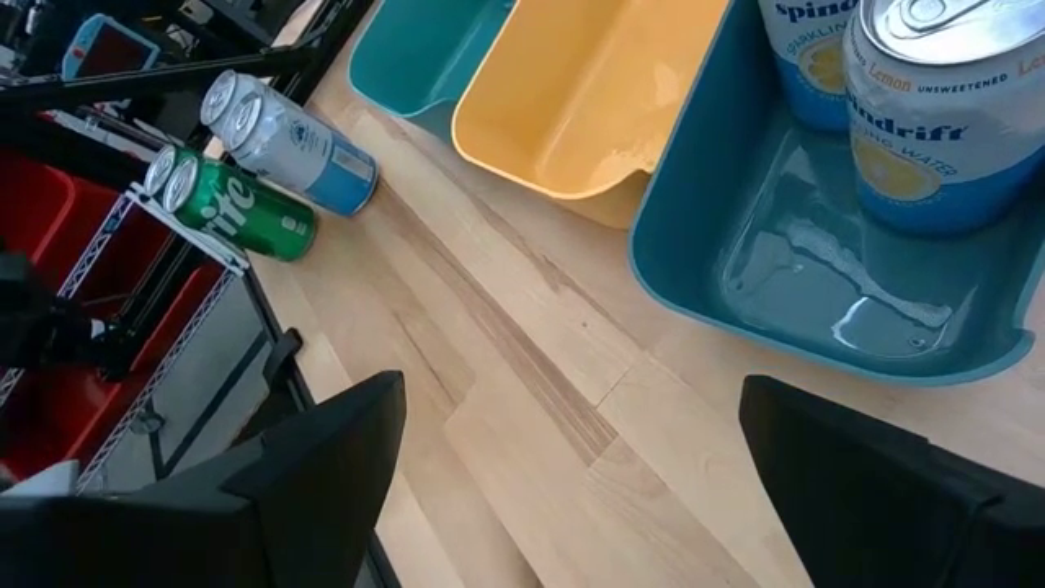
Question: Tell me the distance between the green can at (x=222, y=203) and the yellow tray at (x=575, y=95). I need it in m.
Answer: Around 0.316 m.

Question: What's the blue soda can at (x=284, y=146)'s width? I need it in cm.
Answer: Around 6.4 cm.

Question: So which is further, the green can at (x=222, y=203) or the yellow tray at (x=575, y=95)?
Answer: The green can.

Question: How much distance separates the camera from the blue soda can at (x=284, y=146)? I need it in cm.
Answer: Around 42.5 cm.

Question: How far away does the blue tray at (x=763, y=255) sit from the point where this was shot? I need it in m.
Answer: Around 0.281 m.

